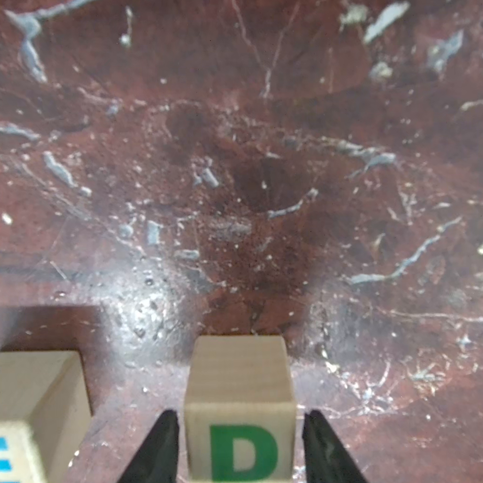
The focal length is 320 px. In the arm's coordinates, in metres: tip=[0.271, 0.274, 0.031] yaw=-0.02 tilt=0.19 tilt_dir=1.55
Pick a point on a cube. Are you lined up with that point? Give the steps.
Cube: at (239, 404)
Spot straight below the gripper: (242, 426)
Error right in the image ≈ -0.001 m
Error up in the image ≈ 0.014 m
Image right, in the arm's axes = (cos(yaw), sin(yaw)) = (cos(-0.02), sin(-0.02)) = (1.000, -0.020)
Image up, in the arm's axes = (-sin(yaw), cos(yaw)) = (0.020, 1.000)
Move = error right · image right + error up · image up = -0.001 · (1.000, -0.020) + 0.014 · (0.020, 1.000) = (-0.001, 0.014) m
Goal = tip + move = (0.271, 0.274) + (-0.001, 0.014) = (0.270, 0.288) m
Length of the move = √((-0.001)² + 0.014²) = 0.014 m
Lined up (within 0.02 m)? 0.014 < 0.02, so yes
